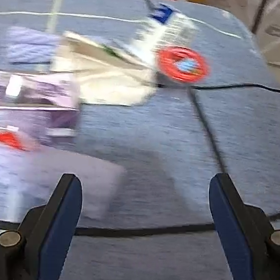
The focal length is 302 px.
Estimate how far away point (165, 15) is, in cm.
28.8
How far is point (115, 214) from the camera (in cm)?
18.6
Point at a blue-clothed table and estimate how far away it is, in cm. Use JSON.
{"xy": [151, 272], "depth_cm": 15.6}
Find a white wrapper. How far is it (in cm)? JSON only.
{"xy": [111, 72], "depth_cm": 27.8}
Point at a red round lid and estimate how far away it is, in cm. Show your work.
Location: (181, 63)
Opposite edges: (156, 57), (208, 72)
Size in the image = √((208 - 156)² + (72 - 57)²) = 54 px
Actual size ≈ 5.0 cm
Distance = focal length × actual size / size in the image = 302 × 5.0 / 54 = 28.0 cm
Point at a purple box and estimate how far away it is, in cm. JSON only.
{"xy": [28, 101], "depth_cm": 20.8}
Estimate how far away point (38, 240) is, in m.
0.08
